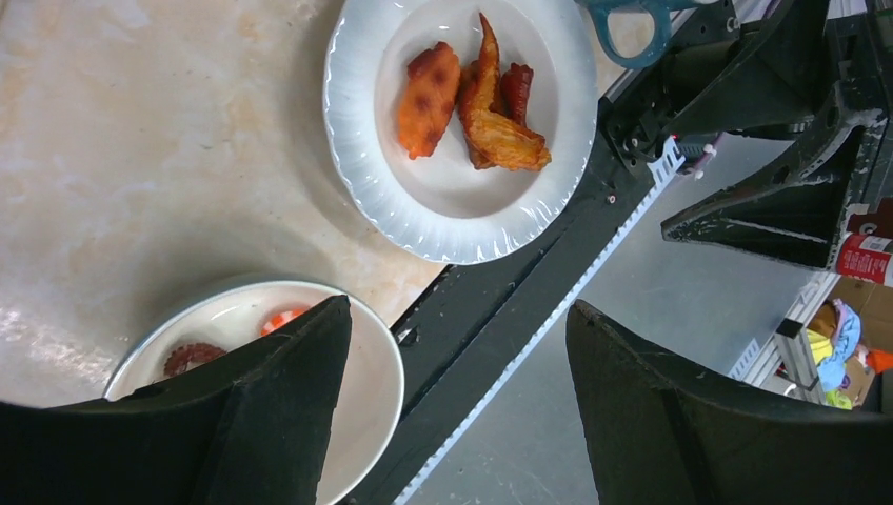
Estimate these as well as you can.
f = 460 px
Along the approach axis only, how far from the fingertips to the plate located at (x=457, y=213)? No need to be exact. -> Roughly 0.15 metres ahead of the tips.
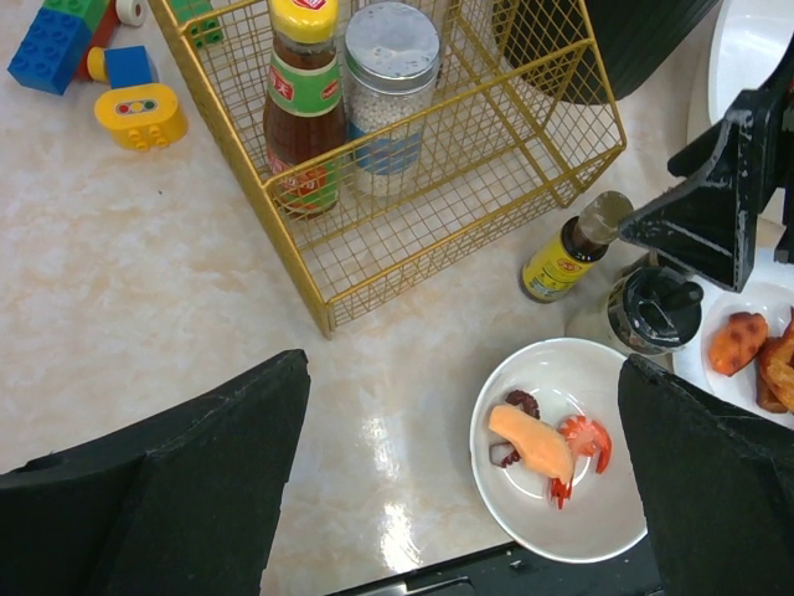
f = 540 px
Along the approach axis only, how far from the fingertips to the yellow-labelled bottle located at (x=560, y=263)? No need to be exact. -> Roughly 0.20 metres ahead of the tips.
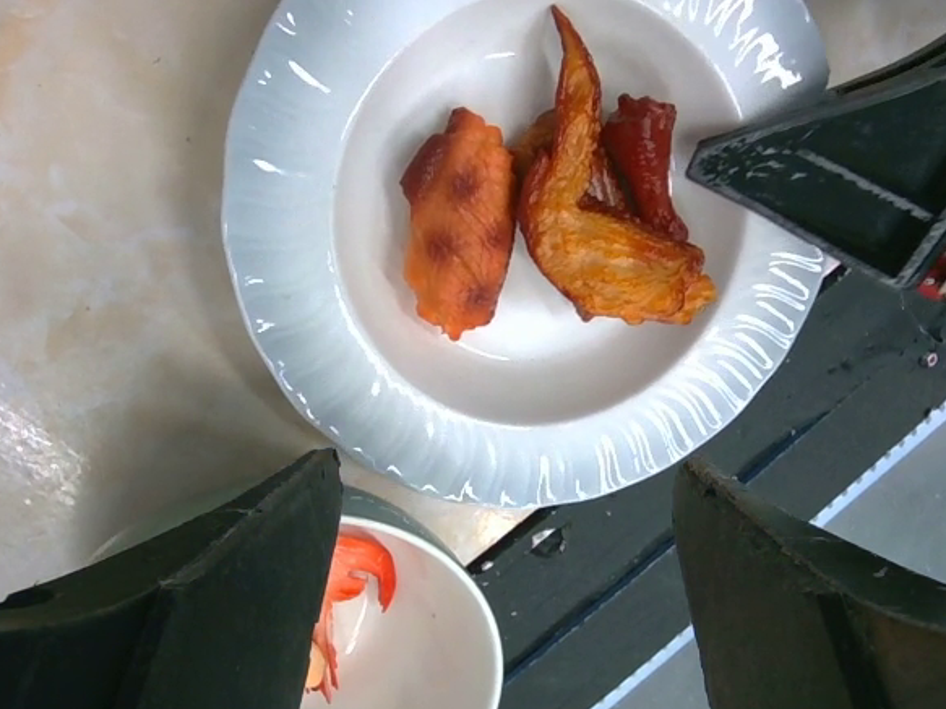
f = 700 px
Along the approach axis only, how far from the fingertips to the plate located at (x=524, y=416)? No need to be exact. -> Roughly 0.08 metres ahead of the tips.
